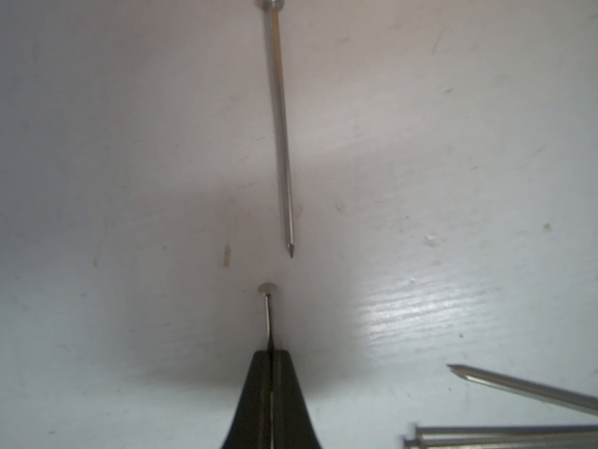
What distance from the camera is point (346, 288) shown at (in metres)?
0.076

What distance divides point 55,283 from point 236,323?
6.1cm

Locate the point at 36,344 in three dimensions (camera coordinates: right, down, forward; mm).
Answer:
(-92, 39, 80)

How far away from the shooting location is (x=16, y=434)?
8.9 centimetres

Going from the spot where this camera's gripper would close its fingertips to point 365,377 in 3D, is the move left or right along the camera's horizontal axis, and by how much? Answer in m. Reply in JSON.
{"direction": "right", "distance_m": 0.029}

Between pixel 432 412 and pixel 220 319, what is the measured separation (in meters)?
0.073

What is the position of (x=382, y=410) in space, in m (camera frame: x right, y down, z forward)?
(0.027, 0.056, 0.085)

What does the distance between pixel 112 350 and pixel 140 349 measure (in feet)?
0.034

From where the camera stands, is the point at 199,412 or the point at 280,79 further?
the point at 199,412

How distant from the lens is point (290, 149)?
0.068 m

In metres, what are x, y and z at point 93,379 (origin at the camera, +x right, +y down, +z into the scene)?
(-0.073, 0.051, 0.083)

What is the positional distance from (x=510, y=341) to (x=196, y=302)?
0.094 metres

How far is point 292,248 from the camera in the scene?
0.241 feet

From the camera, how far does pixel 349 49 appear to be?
6.3 cm

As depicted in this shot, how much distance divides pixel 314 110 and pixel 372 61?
0.017 metres

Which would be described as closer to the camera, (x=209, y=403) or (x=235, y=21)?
(x=235, y=21)

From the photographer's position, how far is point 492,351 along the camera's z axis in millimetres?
81

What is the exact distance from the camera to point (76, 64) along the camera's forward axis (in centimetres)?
6.2

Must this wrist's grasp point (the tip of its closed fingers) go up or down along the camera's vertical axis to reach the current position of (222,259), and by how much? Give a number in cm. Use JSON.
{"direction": "up", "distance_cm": 3.9}

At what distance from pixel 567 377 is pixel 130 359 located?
0.136 meters

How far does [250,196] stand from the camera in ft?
0.231

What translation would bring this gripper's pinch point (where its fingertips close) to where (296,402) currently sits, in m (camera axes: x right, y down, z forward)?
(0.008, -0.003, -0.026)

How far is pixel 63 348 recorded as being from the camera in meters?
0.081

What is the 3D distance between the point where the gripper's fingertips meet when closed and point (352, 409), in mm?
29
